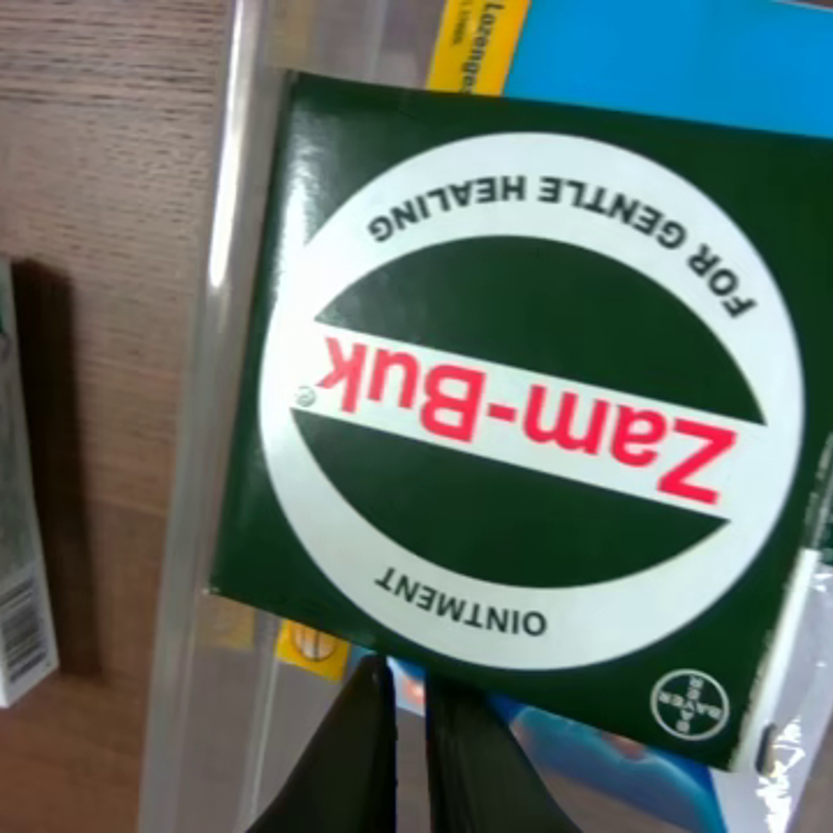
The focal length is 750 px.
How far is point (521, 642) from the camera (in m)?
0.084
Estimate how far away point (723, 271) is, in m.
0.076
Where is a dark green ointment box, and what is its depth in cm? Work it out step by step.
Location: (570, 290)
Opposite edges: (513, 695), (605, 112)
Span in pixels = √((605 - 513)² + (695 - 112)²) = 590 px
Real span ≈ 6.4 cm
Distance from the camera = focal length × real span / span in pixels = 750 × 6.4 / 590 = 8.1 cm
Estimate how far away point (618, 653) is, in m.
0.081
